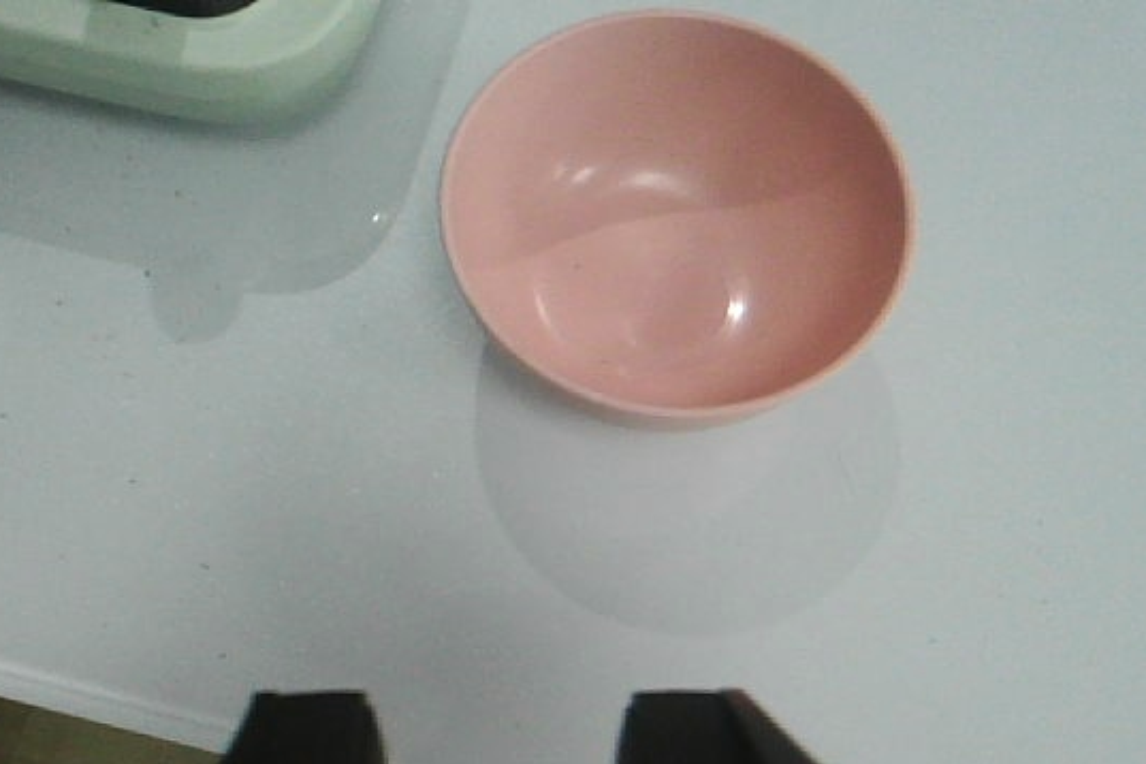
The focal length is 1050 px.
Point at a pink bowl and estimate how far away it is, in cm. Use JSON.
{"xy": [675, 201], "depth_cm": 35.5}
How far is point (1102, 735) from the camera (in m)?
0.312
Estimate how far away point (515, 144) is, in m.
0.333
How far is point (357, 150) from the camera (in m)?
0.377
